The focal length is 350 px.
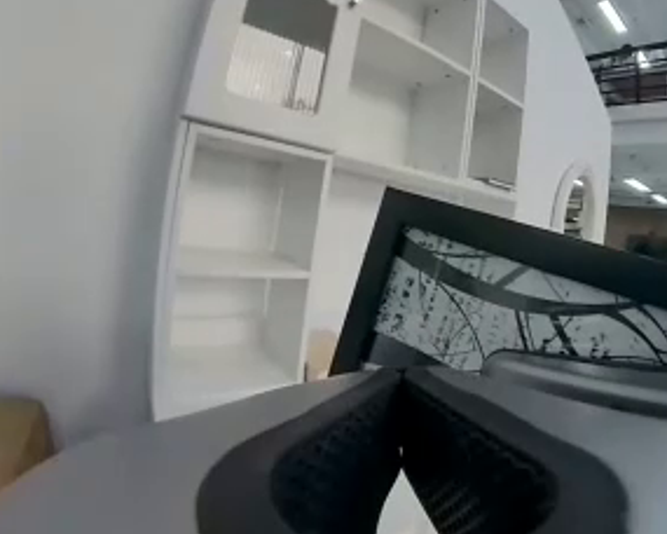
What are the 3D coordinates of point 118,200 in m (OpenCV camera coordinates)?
(-0.454, -0.123, 0.697)

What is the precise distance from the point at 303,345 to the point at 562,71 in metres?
1.961

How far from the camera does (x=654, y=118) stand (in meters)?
2.774

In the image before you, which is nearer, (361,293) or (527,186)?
(361,293)

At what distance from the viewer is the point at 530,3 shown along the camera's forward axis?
49.24 inches

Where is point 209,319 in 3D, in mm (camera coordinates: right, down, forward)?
(-306, 134, 888)

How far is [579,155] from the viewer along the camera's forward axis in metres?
1.743

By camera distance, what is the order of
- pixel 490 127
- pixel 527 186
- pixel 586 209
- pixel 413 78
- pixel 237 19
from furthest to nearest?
1. pixel 586 209
2. pixel 527 186
3. pixel 490 127
4. pixel 413 78
5. pixel 237 19

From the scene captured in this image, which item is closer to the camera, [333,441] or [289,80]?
[333,441]

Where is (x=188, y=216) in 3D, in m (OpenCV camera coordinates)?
(-0.345, -0.110, 0.823)

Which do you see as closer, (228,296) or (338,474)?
(338,474)

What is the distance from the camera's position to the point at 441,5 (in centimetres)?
91.4

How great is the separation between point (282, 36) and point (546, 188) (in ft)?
5.134

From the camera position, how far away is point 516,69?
3.176ft

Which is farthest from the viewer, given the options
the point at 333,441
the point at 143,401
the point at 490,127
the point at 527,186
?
the point at 527,186

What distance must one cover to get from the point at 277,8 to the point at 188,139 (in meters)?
0.299

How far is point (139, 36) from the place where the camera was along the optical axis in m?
0.641

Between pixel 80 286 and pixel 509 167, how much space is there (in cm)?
121.3

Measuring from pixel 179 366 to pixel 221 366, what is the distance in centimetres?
9.5

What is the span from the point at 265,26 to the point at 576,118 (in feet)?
6.475

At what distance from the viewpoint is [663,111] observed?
105.60 inches

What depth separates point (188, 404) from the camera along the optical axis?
2.325ft

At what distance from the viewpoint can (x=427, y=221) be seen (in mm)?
152
